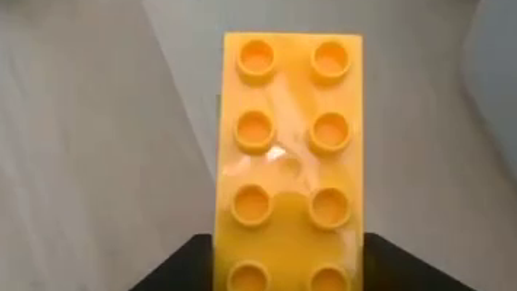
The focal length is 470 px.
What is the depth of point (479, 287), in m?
0.148
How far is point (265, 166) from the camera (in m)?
0.098
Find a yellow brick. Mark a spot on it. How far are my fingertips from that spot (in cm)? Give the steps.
Where the fingertips would meet: at (286, 253), depth ≈ 10.9 cm
Yellow brick: at (289, 170), depth ≈ 9.7 cm
Ahead = object depth - fingertip depth = 9.7 - 10.9 = -1.2 cm
Right of the fingertips ≈ -0.1 cm
Down from the fingertips ≈ -1.9 cm
Distance = √(ahead² + right² + down²) = √((-1.2)² + (-0.1)² + (-1.9)²) = 2.2 cm
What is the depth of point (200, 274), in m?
0.082
